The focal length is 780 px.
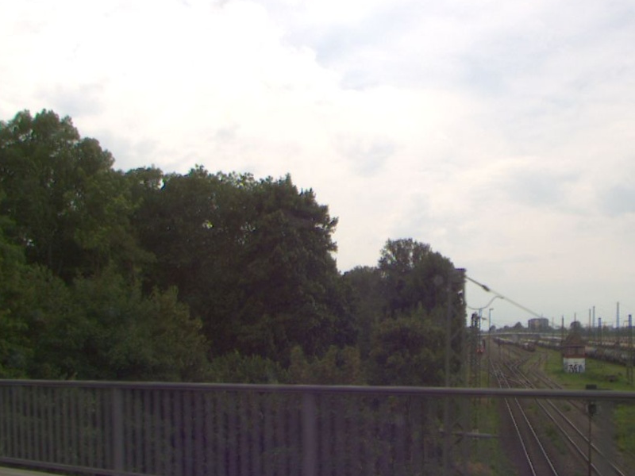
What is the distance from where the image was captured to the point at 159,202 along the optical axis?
206 ft

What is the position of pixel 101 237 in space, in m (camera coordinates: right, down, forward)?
(-12.84, 0.10, 48.06)

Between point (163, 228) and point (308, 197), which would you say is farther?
point (163, 228)

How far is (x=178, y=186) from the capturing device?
61.3 meters

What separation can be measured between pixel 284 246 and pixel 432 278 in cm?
1976

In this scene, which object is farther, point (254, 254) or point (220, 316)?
point (254, 254)

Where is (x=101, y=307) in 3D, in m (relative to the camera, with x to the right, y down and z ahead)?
(-9.97, 3.17, 36.85)

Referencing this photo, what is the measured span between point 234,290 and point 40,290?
66.5ft

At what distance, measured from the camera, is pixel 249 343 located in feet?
182

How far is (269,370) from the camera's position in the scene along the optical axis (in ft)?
164

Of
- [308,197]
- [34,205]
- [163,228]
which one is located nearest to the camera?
[34,205]

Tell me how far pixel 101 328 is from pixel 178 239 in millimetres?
25612

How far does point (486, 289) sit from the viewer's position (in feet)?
55.2

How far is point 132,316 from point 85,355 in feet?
11.0

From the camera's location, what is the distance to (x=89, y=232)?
54914 millimetres

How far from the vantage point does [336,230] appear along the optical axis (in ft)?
207

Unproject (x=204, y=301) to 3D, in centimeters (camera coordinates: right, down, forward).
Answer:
(-853, 467, 6007)

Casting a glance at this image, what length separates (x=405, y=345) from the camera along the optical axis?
4076 centimetres

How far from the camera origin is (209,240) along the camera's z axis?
209 feet

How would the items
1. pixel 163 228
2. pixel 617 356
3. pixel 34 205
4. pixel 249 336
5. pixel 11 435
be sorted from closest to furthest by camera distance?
pixel 11 435, pixel 617 356, pixel 34 205, pixel 249 336, pixel 163 228

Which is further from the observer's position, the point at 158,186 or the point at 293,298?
the point at 158,186

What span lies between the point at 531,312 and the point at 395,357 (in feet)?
75.1

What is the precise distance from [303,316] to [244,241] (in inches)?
585
